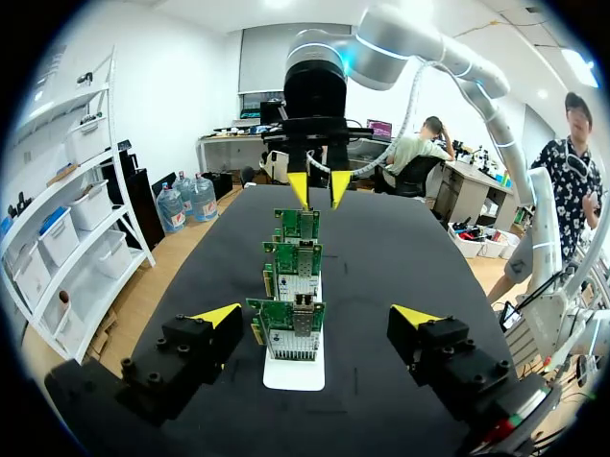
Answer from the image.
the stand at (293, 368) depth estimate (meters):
0.2
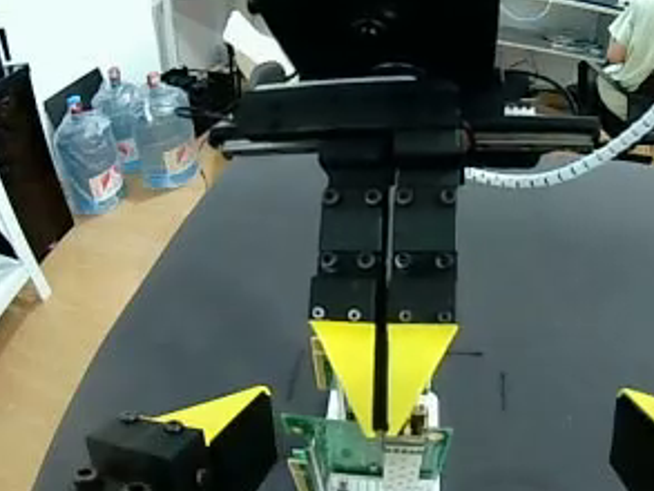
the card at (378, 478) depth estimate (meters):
0.2
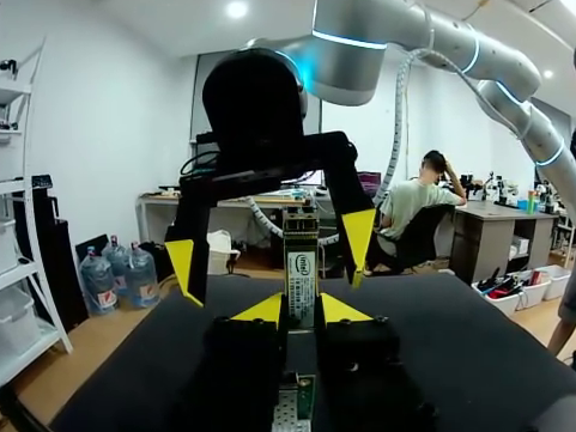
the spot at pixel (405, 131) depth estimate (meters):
2.7
